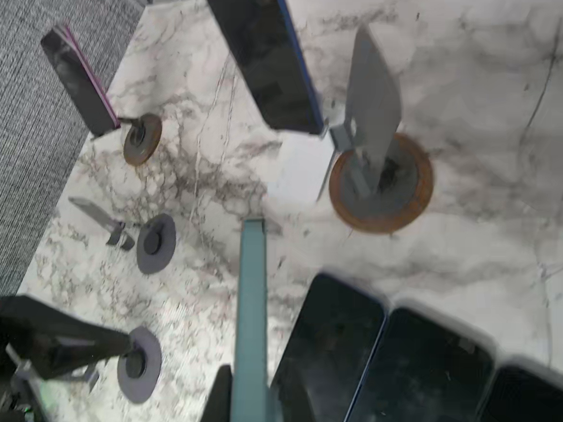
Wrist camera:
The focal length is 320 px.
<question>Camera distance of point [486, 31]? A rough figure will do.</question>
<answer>Maybe 31 centimetres.</answer>
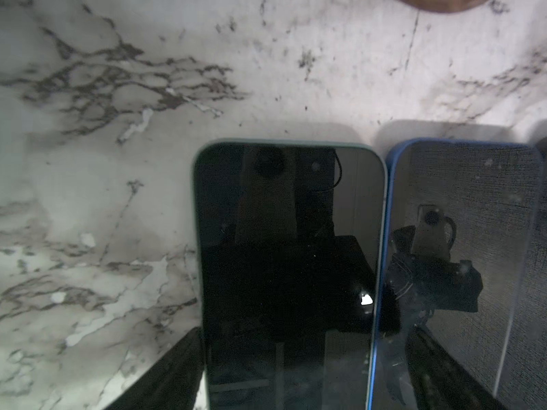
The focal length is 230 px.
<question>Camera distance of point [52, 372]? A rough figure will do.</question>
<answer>Maybe 10 centimetres.</answer>
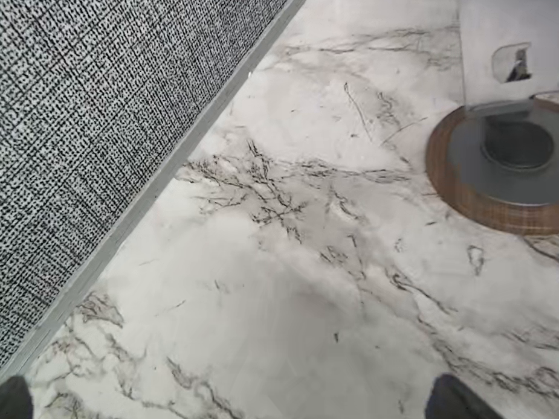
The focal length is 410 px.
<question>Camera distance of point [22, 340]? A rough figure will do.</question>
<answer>Maybe 32 centimetres.</answer>
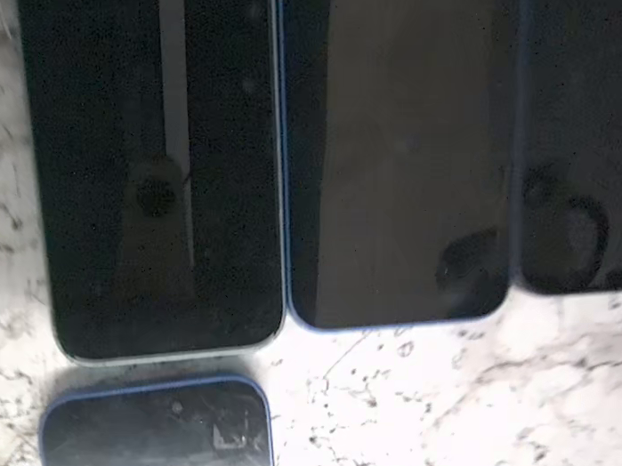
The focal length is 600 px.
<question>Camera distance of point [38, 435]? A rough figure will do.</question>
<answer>Maybe 16 centimetres.</answer>
